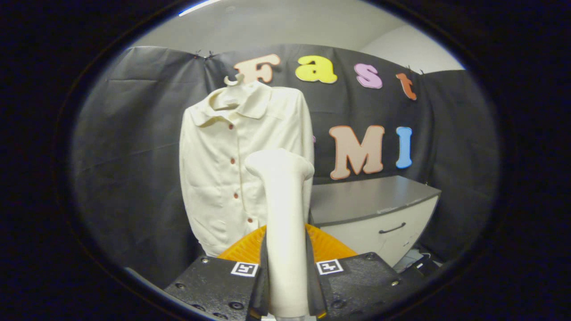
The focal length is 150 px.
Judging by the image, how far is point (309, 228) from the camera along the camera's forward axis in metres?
0.124

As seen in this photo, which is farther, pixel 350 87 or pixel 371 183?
pixel 350 87

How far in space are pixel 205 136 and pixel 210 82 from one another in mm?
550

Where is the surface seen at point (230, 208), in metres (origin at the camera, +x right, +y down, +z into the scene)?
(-0.158, 0.131, 0.358)

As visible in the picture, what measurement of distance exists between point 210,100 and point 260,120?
0.598 feet

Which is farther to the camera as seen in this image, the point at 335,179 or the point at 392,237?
the point at 335,179

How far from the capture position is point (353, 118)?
67.3cm

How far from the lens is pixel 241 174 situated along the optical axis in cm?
35.2

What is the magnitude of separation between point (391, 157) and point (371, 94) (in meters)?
0.440

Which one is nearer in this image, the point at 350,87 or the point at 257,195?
the point at 257,195

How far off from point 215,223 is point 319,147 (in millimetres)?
586

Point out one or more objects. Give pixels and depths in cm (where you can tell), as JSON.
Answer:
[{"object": "counter", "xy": [370, 196], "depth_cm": 43.4}, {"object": "steamer", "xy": [286, 232]}, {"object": "cream shirt", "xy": [232, 170], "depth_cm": 35.1}]

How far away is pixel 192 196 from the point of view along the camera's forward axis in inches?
14.26

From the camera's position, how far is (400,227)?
1.062ft

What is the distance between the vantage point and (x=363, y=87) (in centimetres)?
63.3

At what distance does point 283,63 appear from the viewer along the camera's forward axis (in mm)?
602

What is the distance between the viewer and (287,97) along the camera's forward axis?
13.66 inches

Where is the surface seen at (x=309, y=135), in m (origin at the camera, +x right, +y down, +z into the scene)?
(0.053, -0.093, 0.371)
